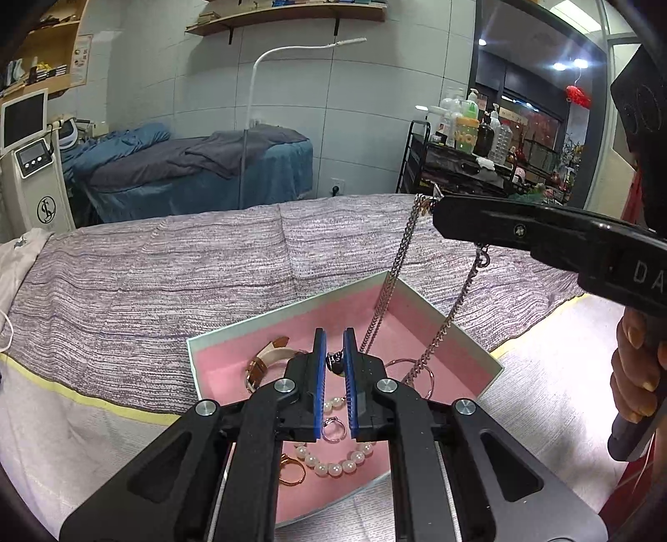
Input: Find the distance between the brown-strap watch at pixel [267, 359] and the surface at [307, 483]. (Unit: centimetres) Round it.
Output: Roughly 11 centimetres.
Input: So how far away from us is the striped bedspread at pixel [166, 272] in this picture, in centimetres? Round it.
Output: Roughly 29 centimetres.
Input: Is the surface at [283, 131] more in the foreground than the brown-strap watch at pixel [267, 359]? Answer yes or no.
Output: No.
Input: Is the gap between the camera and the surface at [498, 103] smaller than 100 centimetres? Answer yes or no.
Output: No.
